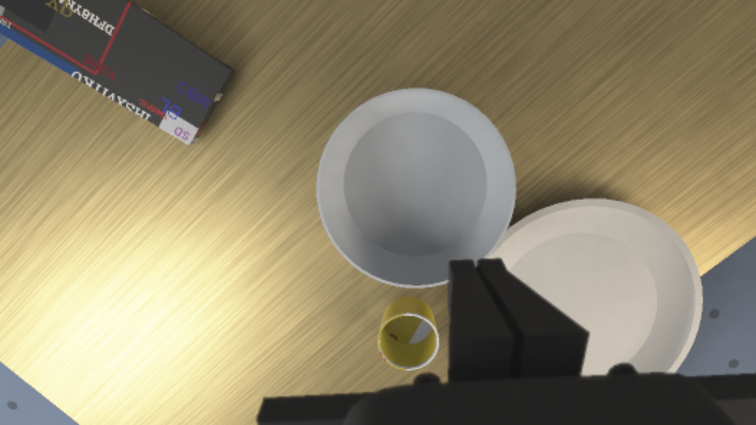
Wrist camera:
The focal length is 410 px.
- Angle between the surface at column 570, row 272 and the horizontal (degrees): 0
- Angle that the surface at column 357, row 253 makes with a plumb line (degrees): 13
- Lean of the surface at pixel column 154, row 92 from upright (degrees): 79
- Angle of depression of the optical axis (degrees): 79
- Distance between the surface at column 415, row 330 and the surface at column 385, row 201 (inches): 4
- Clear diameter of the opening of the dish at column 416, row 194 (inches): 4
